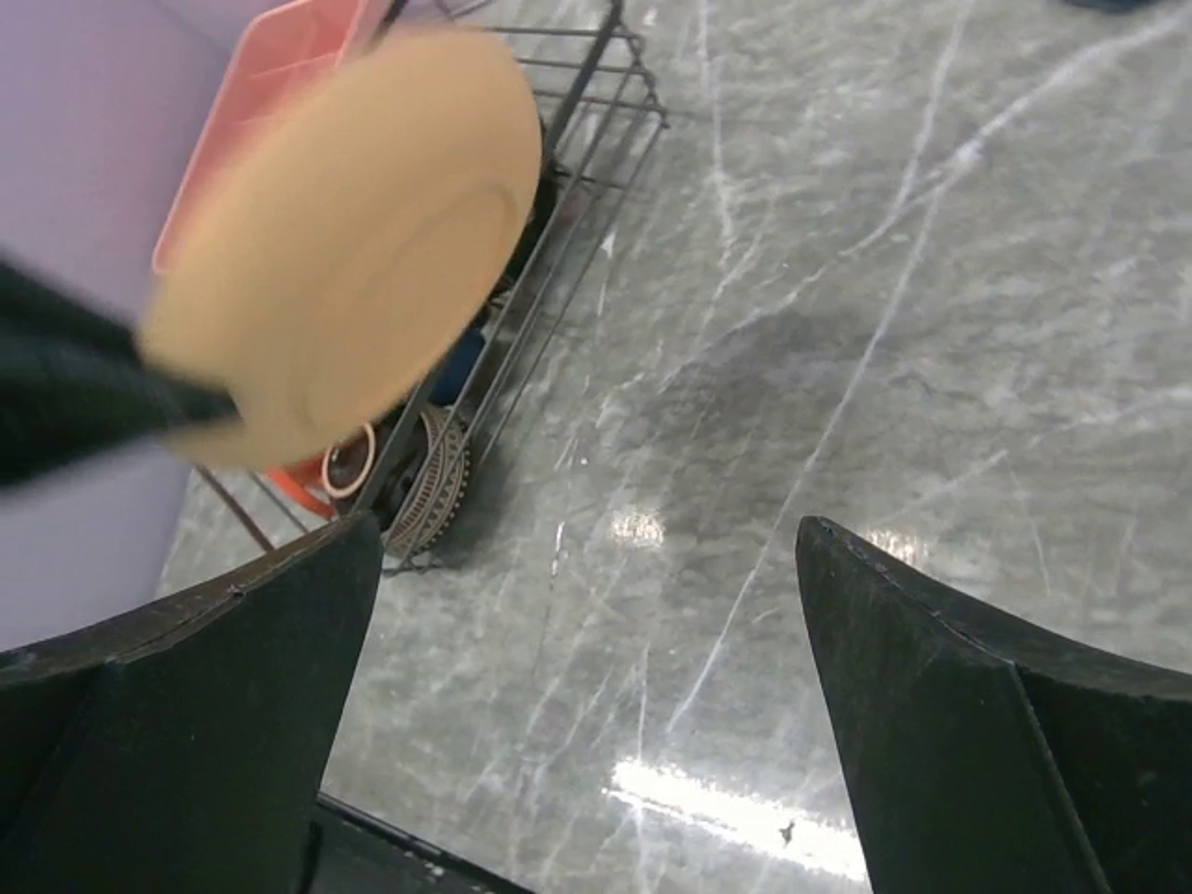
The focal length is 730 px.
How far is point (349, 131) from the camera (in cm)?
20.2
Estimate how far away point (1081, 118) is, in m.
0.367
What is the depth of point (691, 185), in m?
0.496
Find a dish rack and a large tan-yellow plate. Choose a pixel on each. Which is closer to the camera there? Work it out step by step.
Dish rack: at (602, 110), depth ~ 56.7 cm
Large tan-yellow plate: at (338, 259), depth ~ 21.7 cm
Comparison: 21.7 < 56.7
Closer to the camera: large tan-yellow plate
